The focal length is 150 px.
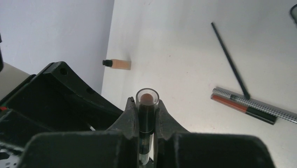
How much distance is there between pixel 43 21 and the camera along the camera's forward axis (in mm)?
577

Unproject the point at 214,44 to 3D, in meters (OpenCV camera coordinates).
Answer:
(0.129, -0.079, 0.300)

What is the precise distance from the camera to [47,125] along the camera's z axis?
0.457 ft

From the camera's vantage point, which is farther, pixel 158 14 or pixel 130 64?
pixel 130 64

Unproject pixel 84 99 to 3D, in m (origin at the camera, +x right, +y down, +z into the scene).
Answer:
(-0.066, 0.016, 0.151)

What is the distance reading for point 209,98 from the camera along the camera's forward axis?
0.306 metres

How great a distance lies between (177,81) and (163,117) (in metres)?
0.285

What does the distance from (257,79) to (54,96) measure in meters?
0.286

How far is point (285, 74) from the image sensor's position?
216 mm

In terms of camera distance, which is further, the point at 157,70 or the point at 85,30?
the point at 85,30

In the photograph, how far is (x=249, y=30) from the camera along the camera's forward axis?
253 mm

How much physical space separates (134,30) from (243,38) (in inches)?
14.23

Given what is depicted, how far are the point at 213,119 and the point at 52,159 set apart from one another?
31.1cm

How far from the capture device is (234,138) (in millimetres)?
32

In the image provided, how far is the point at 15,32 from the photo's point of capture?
0.539 meters

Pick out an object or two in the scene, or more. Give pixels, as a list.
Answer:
- clear cap (147, 99)

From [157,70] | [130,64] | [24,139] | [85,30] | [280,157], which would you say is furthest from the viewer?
[85,30]

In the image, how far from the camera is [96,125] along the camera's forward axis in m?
0.180
